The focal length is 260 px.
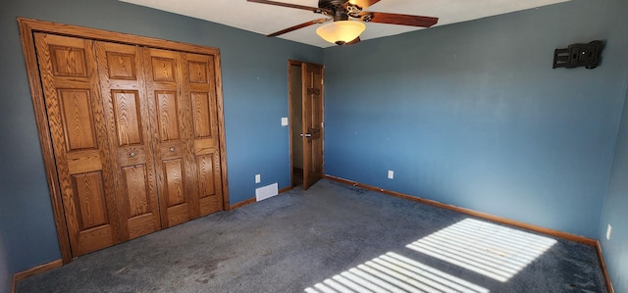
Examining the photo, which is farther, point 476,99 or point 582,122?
point 476,99

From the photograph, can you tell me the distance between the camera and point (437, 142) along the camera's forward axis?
3.44m

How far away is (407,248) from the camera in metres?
2.51

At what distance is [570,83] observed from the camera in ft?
8.20

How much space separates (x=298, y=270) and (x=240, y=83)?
2.36 m

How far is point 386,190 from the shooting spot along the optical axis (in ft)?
13.2

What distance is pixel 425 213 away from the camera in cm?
331

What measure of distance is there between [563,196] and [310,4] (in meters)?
3.19

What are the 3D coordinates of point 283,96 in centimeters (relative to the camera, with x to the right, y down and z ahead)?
(-47, -76, 392)

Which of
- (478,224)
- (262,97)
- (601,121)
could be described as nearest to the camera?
(601,121)

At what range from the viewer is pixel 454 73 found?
10.4 ft

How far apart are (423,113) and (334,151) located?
1.70 metres

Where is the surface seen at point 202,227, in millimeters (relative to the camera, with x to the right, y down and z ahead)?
(-1269, 928, 2941)

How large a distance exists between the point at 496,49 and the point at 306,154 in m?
2.77

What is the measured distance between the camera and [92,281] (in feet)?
6.75

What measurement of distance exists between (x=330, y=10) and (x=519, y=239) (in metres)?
2.88

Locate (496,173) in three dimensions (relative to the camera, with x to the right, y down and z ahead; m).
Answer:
(2.13, 0.32, 3.02)

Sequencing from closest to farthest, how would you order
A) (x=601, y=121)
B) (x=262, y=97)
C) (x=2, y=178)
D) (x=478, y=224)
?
(x=2, y=178)
(x=601, y=121)
(x=478, y=224)
(x=262, y=97)

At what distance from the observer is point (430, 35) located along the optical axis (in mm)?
3305

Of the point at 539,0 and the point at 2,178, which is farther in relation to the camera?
the point at 539,0

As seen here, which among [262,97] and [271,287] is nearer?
[271,287]

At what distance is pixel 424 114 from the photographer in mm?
3504

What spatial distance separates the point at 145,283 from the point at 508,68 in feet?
13.2
